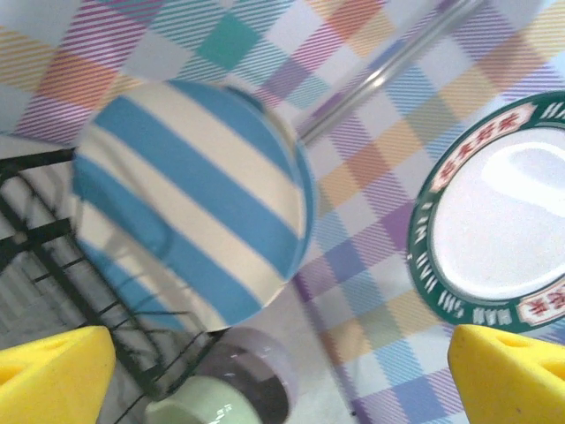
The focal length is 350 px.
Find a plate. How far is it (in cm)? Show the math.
Location: (187, 185)
Opposite edges: (108, 105), (271, 300)
Size in the image = sqrt((271 - 108)^2 + (300 - 105)^2) = 254 px
Physical size: about 19.8 cm
Distance from the camera = focal length * physical size / size in the image = 350 * 19.8 / 254 = 27.3 cm
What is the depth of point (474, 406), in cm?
8.3
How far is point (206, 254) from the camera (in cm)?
28.3
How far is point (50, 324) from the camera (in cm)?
42.5
